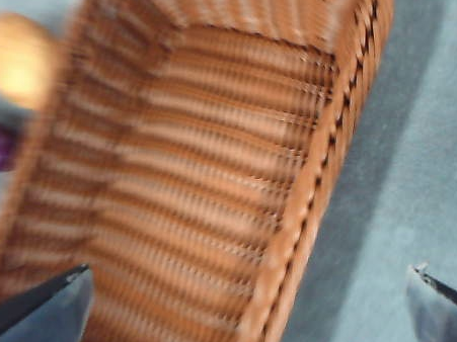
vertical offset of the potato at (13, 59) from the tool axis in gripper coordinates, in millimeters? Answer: Move the gripper 43 mm up.
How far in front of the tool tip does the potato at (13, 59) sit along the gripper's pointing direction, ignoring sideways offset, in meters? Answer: The potato at (13, 59): 0.203 m.
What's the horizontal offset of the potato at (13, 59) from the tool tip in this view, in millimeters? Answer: Maybe 164 mm to the left.
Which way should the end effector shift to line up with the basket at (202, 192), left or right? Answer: left
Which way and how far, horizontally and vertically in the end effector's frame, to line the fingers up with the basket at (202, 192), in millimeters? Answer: Move the gripper 37 mm to the left and 39 mm down.
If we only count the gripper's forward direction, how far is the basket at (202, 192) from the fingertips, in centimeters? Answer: 16.6 cm forward.
